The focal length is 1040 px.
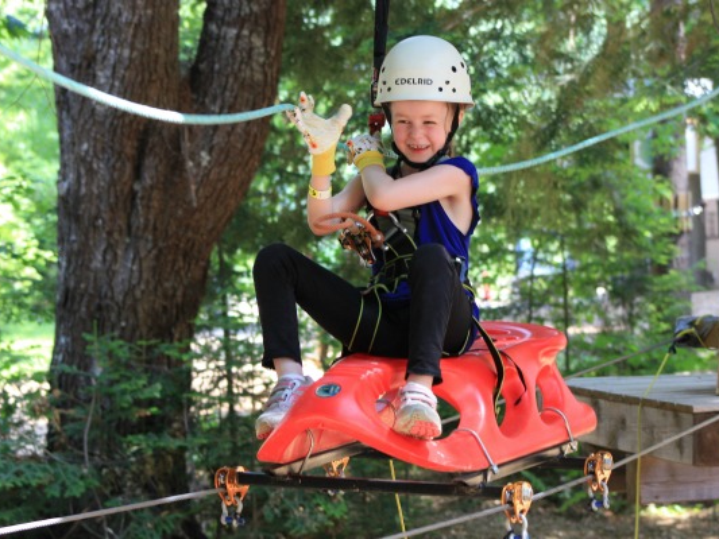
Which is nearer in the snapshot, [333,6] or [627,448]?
[627,448]

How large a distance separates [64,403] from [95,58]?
2.15 m

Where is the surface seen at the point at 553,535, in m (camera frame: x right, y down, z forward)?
(1.59, 2.19, 8.55)

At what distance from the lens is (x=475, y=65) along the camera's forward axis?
7993 mm

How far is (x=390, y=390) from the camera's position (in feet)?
10.5

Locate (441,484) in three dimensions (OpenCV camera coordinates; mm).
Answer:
(228, 595, 2882)

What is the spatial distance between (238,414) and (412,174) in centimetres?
393

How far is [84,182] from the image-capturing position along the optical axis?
659cm

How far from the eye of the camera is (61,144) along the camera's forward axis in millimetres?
6608

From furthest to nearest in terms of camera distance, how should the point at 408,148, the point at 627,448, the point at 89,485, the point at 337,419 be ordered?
1. the point at 89,485
2. the point at 627,448
3. the point at 408,148
4. the point at 337,419

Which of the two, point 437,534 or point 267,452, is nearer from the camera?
point 267,452

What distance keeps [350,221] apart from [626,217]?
22.0 feet

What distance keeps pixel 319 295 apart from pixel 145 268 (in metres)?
3.71

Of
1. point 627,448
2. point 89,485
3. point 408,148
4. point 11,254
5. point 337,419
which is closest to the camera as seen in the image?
point 337,419

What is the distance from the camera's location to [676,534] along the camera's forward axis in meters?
8.81

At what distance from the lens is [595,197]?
9.27 m

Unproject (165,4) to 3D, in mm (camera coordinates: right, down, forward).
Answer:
(-1184, -1616, 6355)

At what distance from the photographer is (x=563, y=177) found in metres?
8.85

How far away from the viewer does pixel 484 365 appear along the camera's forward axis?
10.9 feet

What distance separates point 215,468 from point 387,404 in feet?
12.1

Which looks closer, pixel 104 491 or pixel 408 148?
pixel 408 148

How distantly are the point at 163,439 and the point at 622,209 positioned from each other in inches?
199

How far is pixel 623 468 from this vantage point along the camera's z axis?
489cm
